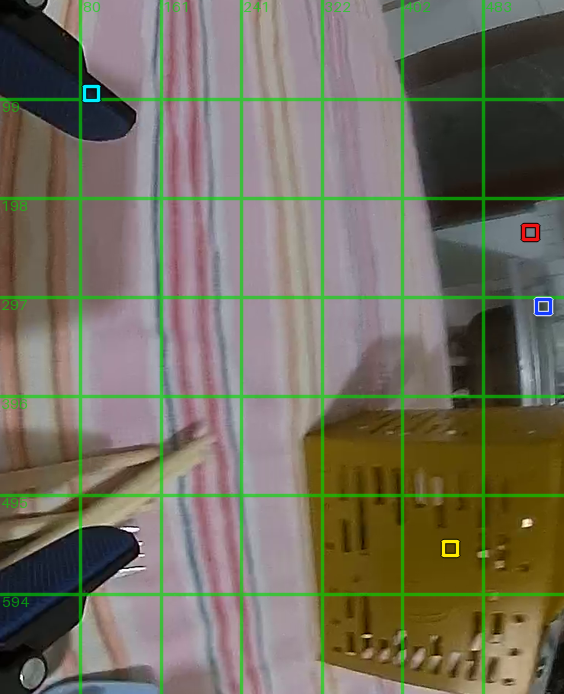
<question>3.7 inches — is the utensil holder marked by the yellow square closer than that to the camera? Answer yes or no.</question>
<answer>No.</answer>
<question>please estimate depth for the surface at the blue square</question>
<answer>43.6 inches.</answer>
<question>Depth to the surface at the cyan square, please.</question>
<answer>3.1 inches.</answer>
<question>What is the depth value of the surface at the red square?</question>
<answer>51.2 inches.</answer>
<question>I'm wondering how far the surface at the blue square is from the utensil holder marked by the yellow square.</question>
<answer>43.9 inches.</answer>
